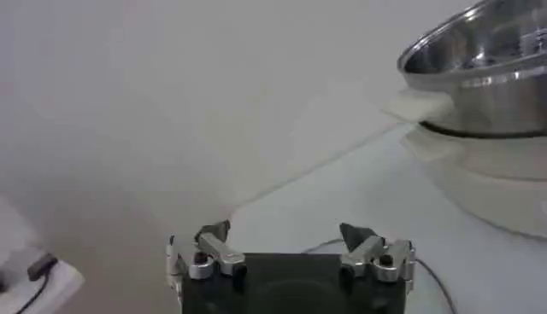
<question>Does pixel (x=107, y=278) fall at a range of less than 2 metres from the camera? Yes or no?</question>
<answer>yes</answer>
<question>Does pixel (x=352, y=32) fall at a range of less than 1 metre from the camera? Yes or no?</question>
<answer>yes</answer>
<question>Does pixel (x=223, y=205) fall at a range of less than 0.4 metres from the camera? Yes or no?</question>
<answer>no</answer>
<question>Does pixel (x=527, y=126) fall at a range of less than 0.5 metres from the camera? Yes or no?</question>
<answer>yes</answer>
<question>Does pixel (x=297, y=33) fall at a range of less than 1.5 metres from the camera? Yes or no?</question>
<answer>yes</answer>
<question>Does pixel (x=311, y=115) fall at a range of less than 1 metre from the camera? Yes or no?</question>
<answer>yes</answer>
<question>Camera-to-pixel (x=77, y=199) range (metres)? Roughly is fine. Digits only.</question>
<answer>0.78</answer>
